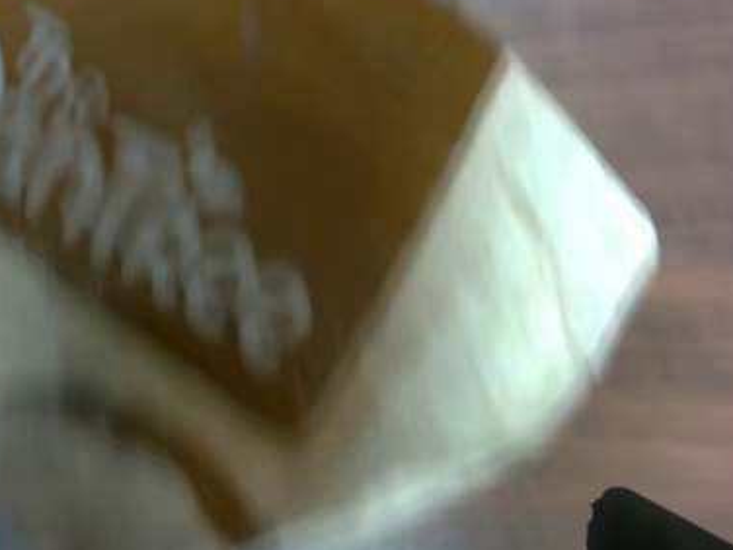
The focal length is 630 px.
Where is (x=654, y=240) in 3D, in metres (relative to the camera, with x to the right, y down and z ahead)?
(0.050, -0.006, 0.119)

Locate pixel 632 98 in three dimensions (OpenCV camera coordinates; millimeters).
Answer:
(44, -30, 113)

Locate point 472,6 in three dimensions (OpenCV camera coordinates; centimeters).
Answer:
(1.7, -4.3, 10.5)

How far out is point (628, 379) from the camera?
0.124 meters

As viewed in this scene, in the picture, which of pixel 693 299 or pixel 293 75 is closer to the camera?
pixel 293 75

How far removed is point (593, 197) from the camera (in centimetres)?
11.5

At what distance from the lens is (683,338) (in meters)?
0.124

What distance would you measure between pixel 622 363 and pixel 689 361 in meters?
0.013

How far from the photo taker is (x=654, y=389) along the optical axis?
12.6cm

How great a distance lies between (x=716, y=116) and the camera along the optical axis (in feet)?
0.380

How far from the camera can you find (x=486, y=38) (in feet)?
0.349

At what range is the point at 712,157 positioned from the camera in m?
0.117

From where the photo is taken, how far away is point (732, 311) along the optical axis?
12.4 cm

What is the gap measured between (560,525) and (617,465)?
16mm

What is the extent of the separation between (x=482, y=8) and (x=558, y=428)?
76 millimetres

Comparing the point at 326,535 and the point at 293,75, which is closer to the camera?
the point at 293,75

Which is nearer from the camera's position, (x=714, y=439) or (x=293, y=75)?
(x=293, y=75)

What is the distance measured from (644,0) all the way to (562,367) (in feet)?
0.208

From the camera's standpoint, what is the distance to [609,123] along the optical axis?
0.371 ft

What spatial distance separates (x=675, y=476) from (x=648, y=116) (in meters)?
0.070
